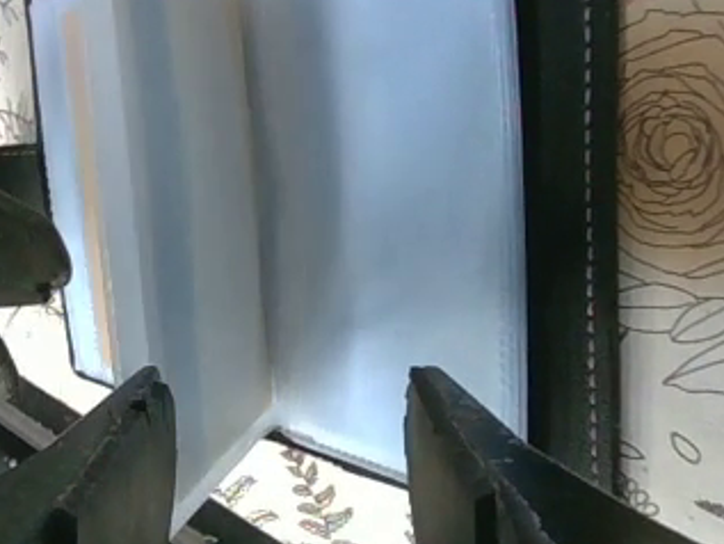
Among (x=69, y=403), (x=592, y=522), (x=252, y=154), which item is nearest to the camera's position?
(x=592, y=522)

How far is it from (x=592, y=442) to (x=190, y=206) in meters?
0.080

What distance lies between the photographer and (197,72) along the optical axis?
17.8 cm

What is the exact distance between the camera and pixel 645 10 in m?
0.144

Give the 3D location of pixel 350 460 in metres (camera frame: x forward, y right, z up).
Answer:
(0.201, -0.003, -0.038)

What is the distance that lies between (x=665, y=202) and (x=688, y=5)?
2.8cm

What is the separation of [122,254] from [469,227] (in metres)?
0.059

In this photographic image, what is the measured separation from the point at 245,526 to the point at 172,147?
10.7 cm

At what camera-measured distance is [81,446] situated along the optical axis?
107 mm

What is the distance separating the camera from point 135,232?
166mm

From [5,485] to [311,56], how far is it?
10.7 centimetres

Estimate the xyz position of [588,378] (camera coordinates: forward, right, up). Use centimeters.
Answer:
(15.8, 3.5, -1.7)

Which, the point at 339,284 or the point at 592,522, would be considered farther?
the point at 339,284

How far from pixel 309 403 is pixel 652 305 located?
75 mm

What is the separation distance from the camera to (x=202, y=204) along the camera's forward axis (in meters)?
0.181

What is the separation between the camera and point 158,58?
16.8cm

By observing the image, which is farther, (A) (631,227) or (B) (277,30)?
(B) (277,30)

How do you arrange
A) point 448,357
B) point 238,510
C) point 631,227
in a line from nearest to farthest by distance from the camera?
point 631,227
point 448,357
point 238,510

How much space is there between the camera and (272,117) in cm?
19.0

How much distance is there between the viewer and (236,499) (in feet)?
0.769

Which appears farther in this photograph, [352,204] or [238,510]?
[238,510]

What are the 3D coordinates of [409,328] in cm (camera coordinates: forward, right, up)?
(17.8, 0.8, -1.0)

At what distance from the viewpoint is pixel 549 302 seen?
15.7cm
